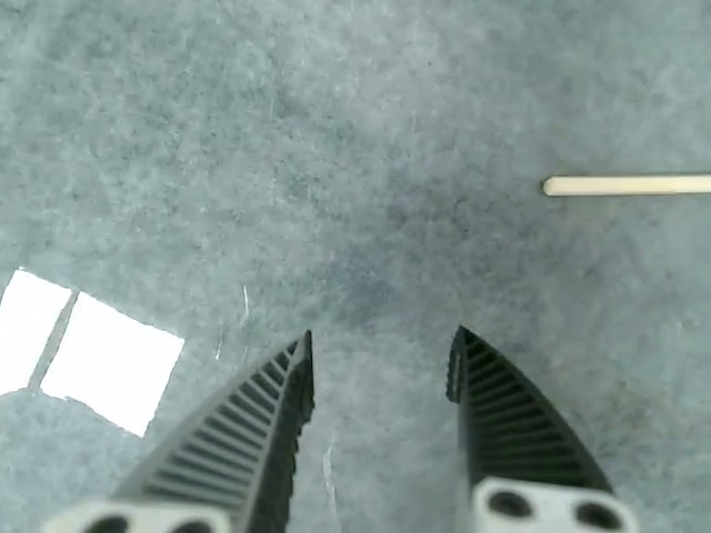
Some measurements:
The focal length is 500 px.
**Depth estimate for pixel x=669, y=451, please. Measure in cm. Round it.**
~19 cm

**Looking at this photo, what's the depth of pixel x=402, y=237 in cm? Round it.**
~17 cm

**Work out how far pixel x=350, y=456 is from pixel x=17, y=227. Measure in cm. Round it.**
~13 cm

**Checking: how far is pixel x=17, y=227 from my camera right now in cm? Round it.**
~16 cm

**What's the range from the camera to pixel x=258, y=144 in cm? Round it.**
~16 cm

**distance from camera to pixel x=342, y=281 in cm? Round it.**
~17 cm

